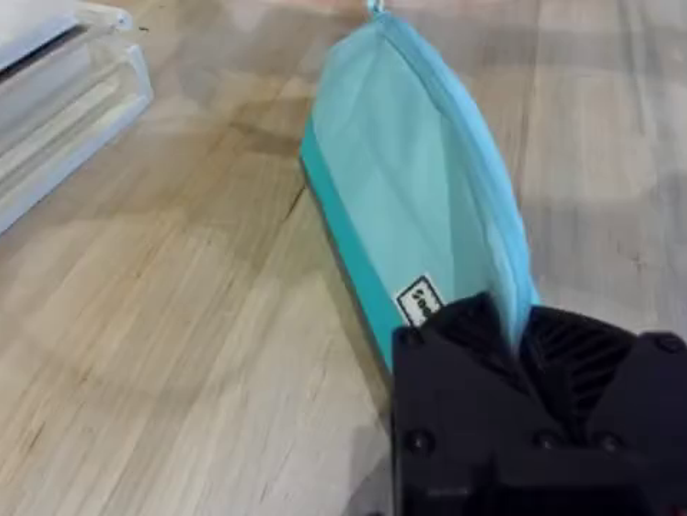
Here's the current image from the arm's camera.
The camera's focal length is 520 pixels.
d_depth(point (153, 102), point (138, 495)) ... 14.2 cm.
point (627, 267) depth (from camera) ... 29.3 cm.
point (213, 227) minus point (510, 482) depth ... 20.3 cm.
